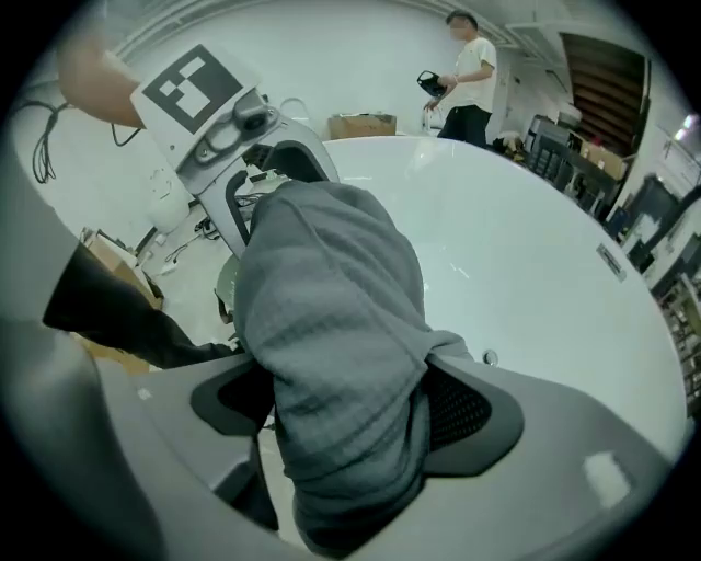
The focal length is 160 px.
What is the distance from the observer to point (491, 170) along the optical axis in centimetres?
42.8

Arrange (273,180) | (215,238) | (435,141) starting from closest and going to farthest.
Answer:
1. (435,141)
2. (215,238)
3. (273,180)

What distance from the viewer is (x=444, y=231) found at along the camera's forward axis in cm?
68.8

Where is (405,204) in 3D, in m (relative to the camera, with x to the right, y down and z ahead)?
(0.219, -0.285, 0.629)

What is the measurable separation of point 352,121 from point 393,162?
1.25m

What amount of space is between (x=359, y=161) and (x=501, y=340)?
0.79 meters

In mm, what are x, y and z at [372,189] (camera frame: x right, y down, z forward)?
(78, -316, 572)

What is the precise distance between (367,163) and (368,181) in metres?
0.06

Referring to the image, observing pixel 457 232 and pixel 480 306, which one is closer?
pixel 480 306

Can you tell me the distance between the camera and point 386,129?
4.409 ft

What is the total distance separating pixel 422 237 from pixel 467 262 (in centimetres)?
22.7

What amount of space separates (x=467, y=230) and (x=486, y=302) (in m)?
0.30

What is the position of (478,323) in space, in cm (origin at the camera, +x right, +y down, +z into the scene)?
(44.8, 17.5, 49.4)

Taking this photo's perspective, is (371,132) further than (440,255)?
Yes

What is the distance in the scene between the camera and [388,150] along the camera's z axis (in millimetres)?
505

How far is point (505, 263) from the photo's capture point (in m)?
0.46

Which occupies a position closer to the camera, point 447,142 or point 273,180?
point 447,142

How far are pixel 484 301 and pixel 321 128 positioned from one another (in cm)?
251.6

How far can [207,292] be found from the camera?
797 millimetres

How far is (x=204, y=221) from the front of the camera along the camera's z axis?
1196 millimetres

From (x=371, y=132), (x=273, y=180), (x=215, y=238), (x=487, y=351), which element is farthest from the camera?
(x=273, y=180)

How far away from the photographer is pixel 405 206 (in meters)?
0.63

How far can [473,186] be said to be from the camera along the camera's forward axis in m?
0.52
